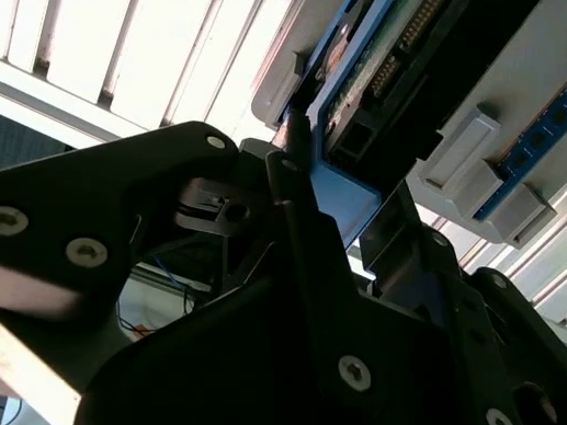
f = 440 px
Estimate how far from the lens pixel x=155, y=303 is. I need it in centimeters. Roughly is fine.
I'd estimate 135 centimeters.
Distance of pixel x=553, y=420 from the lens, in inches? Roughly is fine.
Around 3 inches.
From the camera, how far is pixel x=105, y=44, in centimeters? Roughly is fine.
The depth is 25 centimeters.
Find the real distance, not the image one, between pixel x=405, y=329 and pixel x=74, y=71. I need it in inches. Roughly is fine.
Straight line: 10 inches.
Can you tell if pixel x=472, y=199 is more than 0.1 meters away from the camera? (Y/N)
Y
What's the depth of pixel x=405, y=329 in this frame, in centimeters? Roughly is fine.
Looks like 8 centimeters.
